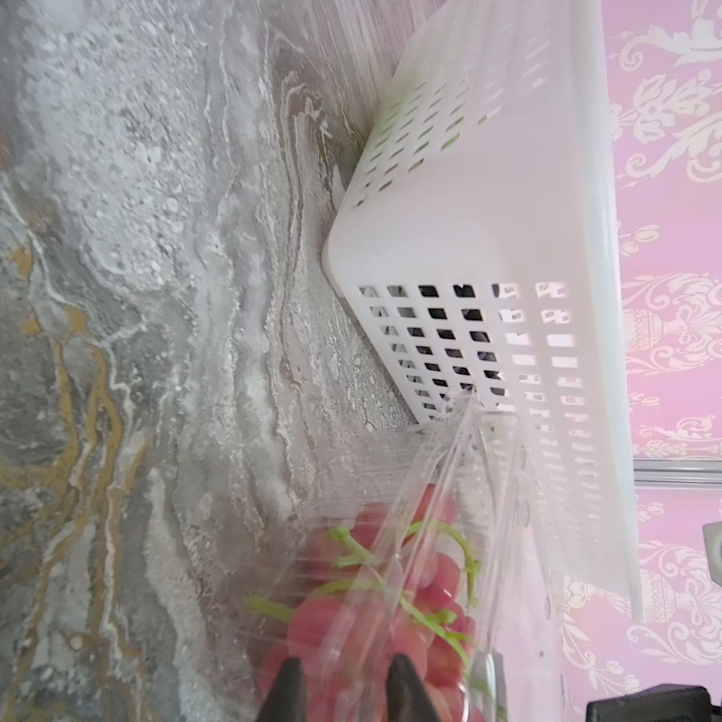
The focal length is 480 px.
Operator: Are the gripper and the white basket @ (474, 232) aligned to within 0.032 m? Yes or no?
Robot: no
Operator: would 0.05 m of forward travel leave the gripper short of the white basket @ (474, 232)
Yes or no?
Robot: yes
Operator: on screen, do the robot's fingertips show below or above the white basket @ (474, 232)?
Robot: below
